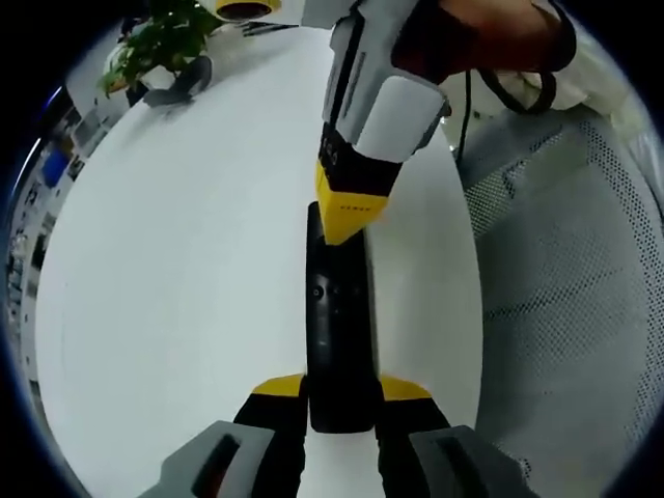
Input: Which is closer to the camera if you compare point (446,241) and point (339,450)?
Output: Point (339,450)
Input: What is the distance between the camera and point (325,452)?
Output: 10.4 centimetres
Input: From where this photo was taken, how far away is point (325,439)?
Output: 10.8 centimetres
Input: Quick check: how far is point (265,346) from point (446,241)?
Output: 14.8 centimetres
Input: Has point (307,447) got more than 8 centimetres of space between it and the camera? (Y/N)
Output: Y
